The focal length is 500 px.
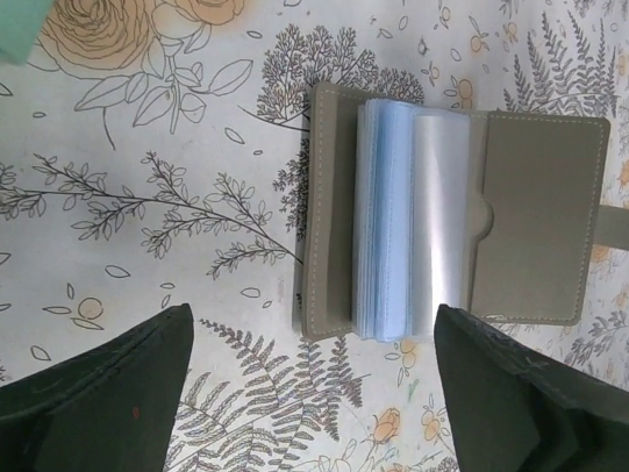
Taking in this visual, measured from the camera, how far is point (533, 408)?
0.081 meters

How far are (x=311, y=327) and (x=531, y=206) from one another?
4.89 inches

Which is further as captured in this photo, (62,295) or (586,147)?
(586,147)

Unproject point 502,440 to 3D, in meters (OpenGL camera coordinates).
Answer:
(0.036, -0.039, -0.093)

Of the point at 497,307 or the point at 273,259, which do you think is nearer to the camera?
the point at 273,259

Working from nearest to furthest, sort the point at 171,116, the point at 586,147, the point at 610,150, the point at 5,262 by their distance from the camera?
the point at 5,262 < the point at 171,116 < the point at 586,147 < the point at 610,150

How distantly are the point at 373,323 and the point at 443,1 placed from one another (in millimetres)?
156

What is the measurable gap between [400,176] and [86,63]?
115 mm

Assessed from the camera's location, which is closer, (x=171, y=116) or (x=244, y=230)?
(x=171, y=116)

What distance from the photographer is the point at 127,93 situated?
0.159 metres

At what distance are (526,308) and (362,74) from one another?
14.0cm

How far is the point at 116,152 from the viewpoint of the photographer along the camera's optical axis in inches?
6.27

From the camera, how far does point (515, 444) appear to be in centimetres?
8.8

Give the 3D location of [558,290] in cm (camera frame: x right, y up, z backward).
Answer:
(12.3, -2.7, -24.7)

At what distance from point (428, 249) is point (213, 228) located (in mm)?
87

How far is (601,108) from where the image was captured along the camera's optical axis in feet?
1.140

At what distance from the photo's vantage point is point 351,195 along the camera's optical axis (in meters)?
0.212

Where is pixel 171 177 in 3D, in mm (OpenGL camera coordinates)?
(-48, 20, -171)

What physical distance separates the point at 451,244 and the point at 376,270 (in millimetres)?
38

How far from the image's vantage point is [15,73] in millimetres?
141

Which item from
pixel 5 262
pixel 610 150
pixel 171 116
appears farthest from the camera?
pixel 610 150

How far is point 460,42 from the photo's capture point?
250 mm

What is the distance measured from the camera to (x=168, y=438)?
0.124 m
